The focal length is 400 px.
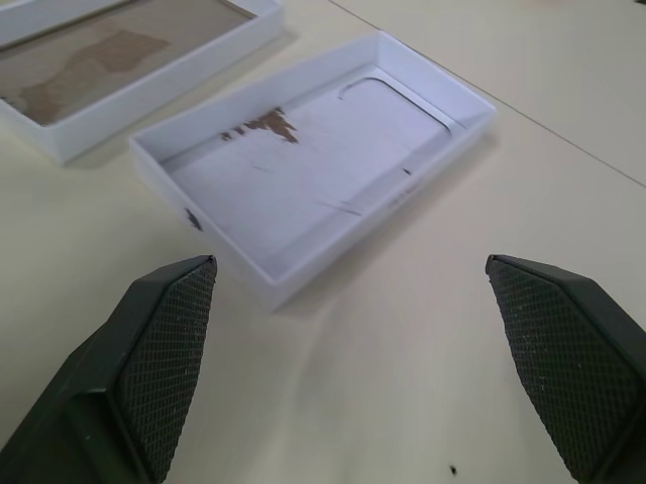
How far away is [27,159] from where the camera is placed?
19.3 centimetres

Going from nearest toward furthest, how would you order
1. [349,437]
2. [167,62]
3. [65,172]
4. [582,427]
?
[582,427]
[349,437]
[65,172]
[167,62]

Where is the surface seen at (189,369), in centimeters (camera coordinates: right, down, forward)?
(-2.6, 2.6, 8.1)

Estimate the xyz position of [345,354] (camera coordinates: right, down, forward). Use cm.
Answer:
(1.2, 4.8, 16.8)

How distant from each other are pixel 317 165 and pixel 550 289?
0.165 meters

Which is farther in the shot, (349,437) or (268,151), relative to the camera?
(268,151)

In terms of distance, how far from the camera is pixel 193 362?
0.272ft

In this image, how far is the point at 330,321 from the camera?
0.175m

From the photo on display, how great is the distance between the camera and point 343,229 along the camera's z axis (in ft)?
0.606

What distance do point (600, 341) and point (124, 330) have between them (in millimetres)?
77

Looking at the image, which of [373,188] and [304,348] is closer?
[304,348]

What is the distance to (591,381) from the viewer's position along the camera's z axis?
6.5 cm

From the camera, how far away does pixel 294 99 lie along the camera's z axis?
0.840ft

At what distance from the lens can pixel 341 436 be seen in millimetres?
149

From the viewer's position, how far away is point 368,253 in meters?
0.199

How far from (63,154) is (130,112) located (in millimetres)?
43

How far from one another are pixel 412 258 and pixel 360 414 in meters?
0.082

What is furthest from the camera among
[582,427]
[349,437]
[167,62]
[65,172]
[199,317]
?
[167,62]

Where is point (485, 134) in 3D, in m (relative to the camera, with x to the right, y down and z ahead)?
(0.116, -0.074, 0.274)

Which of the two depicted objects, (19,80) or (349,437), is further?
(19,80)

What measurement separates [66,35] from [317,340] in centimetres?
24.8

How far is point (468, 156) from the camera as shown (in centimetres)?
25.7

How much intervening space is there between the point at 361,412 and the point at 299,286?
0.059m
